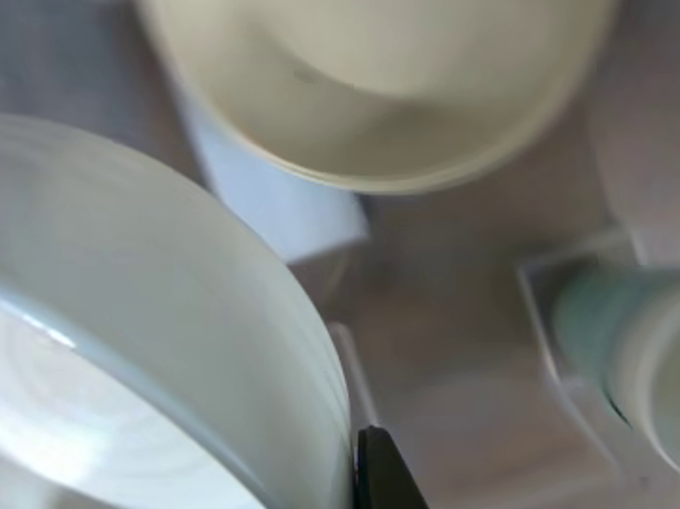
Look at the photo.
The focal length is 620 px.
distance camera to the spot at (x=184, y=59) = 27.6 cm
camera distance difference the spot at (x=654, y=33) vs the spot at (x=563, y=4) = 5.6 cm
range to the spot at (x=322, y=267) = 34.5 cm
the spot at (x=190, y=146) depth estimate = 33.9 cm
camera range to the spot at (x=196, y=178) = 34.1 cm
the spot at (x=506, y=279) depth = 34.5 cm
